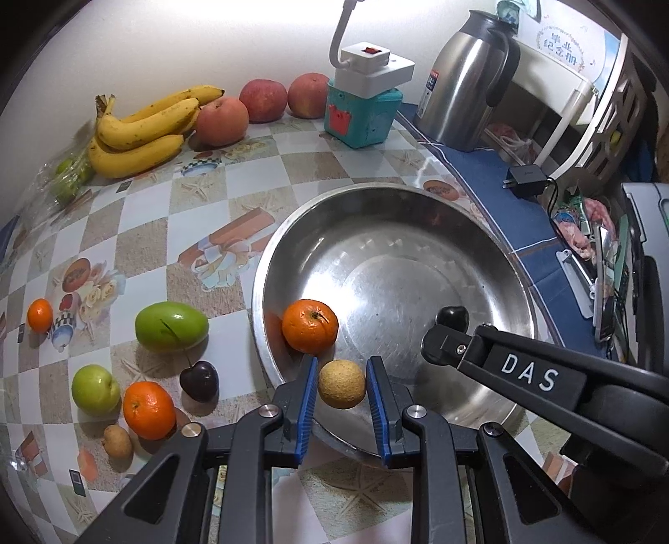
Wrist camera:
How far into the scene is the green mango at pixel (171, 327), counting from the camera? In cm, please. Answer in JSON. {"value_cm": 13.7}
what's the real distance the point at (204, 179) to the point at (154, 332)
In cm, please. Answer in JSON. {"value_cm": 18.5}
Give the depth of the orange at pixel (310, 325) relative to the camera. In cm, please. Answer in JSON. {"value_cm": 15.3}
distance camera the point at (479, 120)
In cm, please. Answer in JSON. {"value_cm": 30.5}
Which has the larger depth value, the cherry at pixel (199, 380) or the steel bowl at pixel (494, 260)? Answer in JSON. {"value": "steel bowl"}
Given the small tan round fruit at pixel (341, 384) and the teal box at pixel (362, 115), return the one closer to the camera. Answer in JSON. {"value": "small tan round fruit"}
